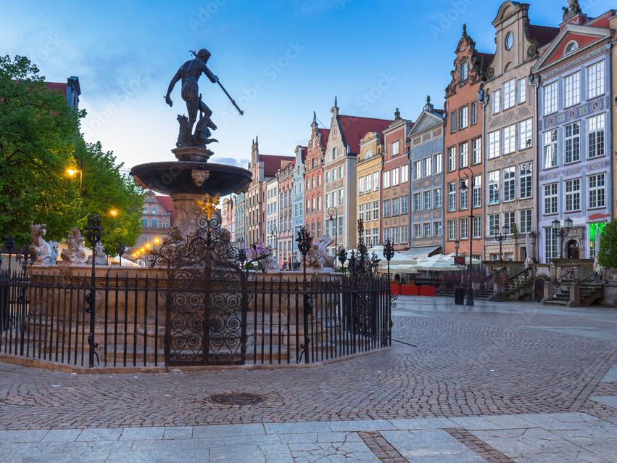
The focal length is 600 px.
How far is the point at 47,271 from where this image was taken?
12.3 meters

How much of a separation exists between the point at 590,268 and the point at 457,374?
79.8 ft

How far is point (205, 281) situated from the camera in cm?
928

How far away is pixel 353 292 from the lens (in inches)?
418

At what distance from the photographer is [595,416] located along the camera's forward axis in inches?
260

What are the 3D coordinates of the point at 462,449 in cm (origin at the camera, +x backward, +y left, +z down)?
(-534, -135, 192)

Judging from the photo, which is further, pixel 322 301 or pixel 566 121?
pixel 566 121

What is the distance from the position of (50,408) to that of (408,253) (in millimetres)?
45667

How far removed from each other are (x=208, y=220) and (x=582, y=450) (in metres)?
6.28

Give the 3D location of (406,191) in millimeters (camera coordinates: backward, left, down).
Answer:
(-53356, -8640, -3552)

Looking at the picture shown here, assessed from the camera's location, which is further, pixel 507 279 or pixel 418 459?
pixel 507 279

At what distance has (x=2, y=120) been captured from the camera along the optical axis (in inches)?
860

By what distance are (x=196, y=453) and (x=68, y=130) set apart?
1048 inches

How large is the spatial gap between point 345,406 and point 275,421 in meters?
1.07

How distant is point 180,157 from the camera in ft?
42.8

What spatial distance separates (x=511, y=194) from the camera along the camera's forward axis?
39.5 m

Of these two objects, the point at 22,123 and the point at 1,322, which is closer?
the point at 1,322

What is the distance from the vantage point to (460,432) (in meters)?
5.87

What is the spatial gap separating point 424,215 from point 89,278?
41392 millimetres

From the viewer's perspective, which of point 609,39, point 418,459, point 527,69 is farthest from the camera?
point 527,69

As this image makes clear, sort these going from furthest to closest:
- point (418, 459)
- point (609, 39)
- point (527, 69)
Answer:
1. point (527, 69)
2. point (609, 39)
3. point (418, 459)

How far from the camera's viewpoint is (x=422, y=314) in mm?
21869

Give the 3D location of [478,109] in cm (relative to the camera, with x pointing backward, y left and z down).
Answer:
(-4370, -1226, -878)
